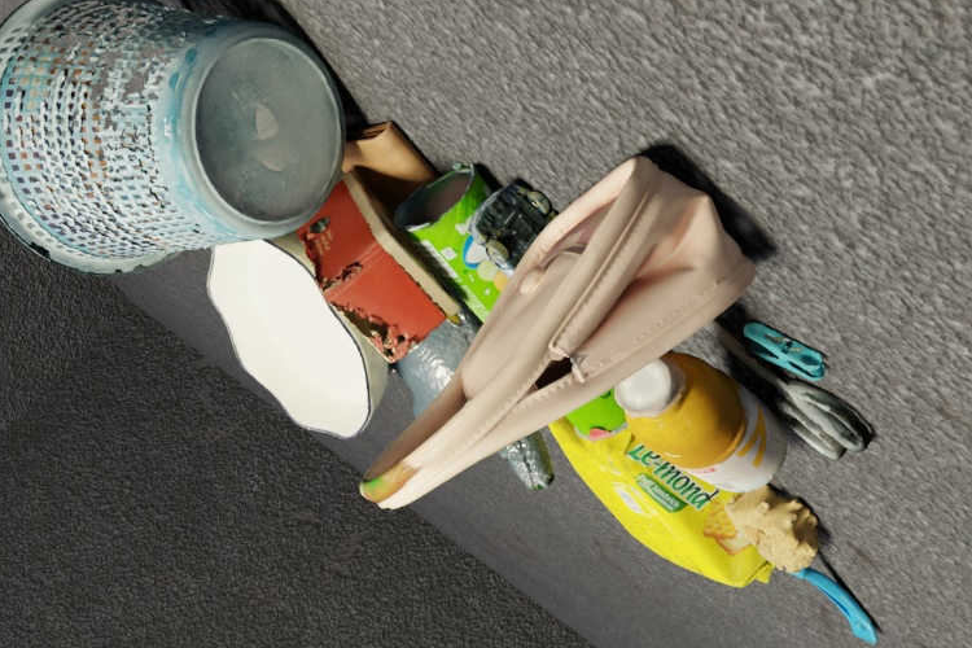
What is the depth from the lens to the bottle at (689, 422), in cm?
76.3
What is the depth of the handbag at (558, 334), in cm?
67.2
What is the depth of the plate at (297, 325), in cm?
103.0
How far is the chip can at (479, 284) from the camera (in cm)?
88.4
